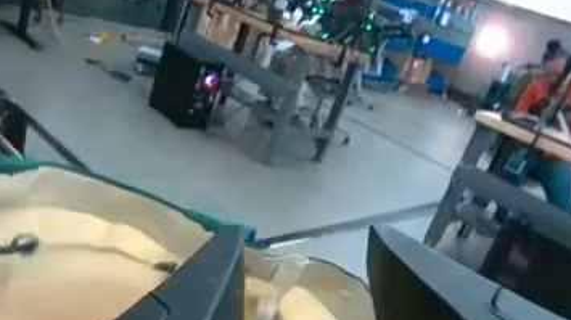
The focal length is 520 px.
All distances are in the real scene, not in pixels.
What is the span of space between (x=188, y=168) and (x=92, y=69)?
164.0 cm

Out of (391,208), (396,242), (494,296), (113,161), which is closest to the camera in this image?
(494,296)

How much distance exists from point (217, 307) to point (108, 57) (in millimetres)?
4737

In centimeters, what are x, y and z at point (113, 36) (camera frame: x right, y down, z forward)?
(-169.5, -121.8, 508.7)

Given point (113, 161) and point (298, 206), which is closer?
point (113, 161)

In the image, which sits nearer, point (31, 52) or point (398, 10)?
point (31, 52)

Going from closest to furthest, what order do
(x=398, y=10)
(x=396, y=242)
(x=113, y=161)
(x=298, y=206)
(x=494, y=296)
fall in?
(x=494, y=296), (x=396, y=242), (x=113, y=161), (x=298, y=206), (x=398, y=10)

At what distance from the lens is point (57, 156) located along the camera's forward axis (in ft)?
8.190

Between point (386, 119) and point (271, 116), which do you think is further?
point (386, 119)

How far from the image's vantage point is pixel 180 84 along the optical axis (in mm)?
3505

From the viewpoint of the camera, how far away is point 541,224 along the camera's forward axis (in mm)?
2326

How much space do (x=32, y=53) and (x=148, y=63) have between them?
93.2 cm

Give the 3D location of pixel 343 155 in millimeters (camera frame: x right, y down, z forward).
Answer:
(454, -38, 4155)

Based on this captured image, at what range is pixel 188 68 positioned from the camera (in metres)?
3.475

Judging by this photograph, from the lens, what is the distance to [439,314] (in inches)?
2.87

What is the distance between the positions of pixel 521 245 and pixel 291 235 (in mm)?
1047

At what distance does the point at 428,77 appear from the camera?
492.6 centimetres

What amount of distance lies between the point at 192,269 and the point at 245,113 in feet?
11.919

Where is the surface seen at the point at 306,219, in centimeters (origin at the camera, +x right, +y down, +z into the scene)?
(11.0, 31.9, 281.3)

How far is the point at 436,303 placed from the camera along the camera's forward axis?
0.074 m

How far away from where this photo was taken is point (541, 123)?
8.772 ft

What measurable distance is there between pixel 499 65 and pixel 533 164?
225.1 cm

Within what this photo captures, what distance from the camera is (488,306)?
0.070 metres
